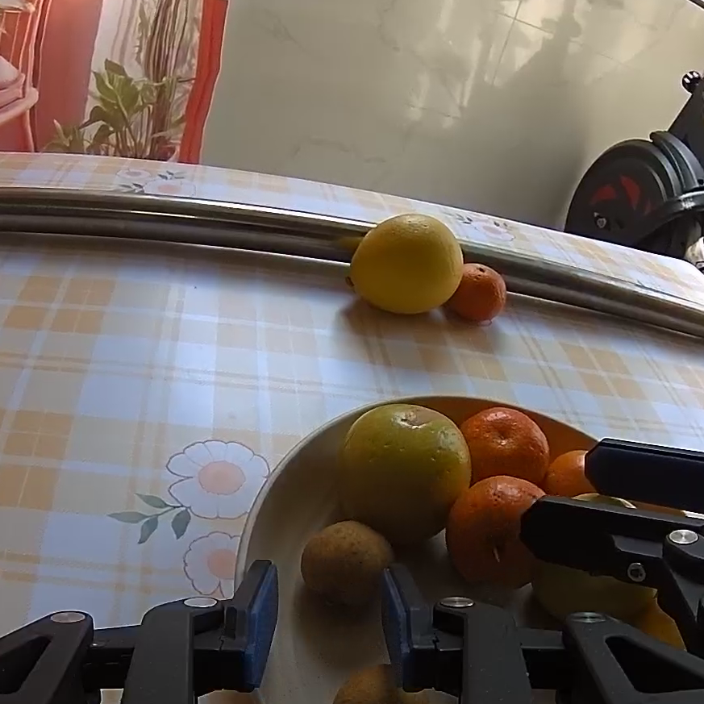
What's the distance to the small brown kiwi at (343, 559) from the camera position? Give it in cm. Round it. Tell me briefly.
About 17 cm from the camera.
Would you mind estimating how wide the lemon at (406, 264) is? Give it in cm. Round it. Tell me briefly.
6 cm
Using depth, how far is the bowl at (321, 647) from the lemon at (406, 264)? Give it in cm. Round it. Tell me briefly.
Estimated: 21 cm.
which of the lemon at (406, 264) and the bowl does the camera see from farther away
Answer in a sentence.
The lemon is more distant.
